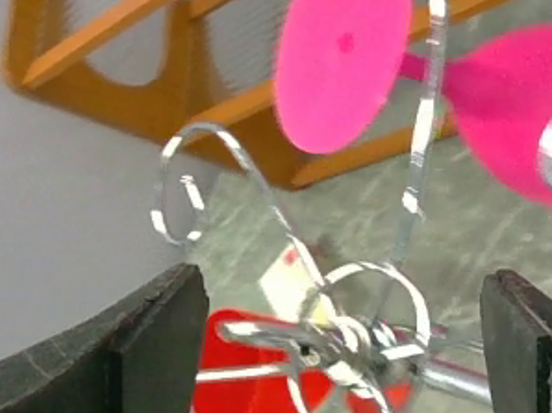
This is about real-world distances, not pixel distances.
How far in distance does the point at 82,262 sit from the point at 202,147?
23.9 cm

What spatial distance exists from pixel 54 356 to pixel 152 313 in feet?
0.073

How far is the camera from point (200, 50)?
672mm

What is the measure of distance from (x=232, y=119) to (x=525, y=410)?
49.4cm

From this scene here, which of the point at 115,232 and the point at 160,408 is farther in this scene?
the point at 115,232

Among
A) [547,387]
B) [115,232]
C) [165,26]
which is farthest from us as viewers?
[115,232]

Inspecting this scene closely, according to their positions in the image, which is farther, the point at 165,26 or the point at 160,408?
the point at 165,26

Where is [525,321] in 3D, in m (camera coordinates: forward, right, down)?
(0.107, 0.038, 0.018)

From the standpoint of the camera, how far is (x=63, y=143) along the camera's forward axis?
0.756m

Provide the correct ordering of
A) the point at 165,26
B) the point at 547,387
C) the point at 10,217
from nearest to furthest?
the point at 547,387, the point at 165,26, the point at 10,217

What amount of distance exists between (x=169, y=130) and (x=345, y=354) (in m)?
0.427

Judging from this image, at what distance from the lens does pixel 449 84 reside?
0.911 feet

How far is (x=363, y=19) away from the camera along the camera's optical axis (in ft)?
0.758

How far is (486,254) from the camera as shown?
0.564 m

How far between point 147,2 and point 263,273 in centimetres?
36.5

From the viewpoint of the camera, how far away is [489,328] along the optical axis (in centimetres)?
13.6

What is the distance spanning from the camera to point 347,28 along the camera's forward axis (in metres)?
0.239

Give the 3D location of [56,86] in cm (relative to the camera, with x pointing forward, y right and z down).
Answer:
(55.8, -16.0, -8.9)

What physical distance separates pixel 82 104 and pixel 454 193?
0.998ft

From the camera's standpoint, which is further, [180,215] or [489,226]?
[180,215]

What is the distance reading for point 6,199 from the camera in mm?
738

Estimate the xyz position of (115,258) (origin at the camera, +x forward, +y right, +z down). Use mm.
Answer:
(821, -171, 56)

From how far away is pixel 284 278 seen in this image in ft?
2.217
